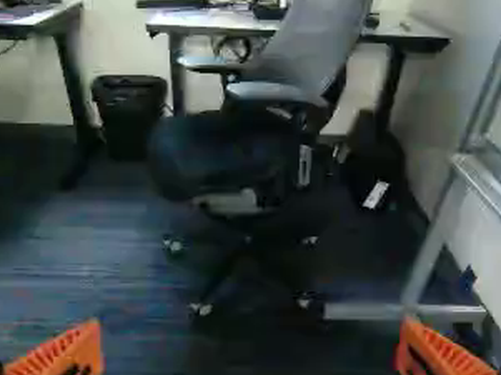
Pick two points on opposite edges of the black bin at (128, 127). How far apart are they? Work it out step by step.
Actual span: about 43.0 cm
Endpoints: (128, 75), (128, 159)
Span in pixels = 159 - 75 = 84 px
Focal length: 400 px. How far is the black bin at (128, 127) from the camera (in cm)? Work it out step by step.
Depth = focal length * actual span / span in pixels = 400 * 43.0 / 84 = 204.8 cm
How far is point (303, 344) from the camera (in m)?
1.28
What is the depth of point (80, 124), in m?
2.15
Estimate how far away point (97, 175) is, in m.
2.06
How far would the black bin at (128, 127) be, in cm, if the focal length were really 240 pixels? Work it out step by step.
Depth = focal length * actual span / span in pixels = 240 * 43.0 / 84 = 122.9 cm
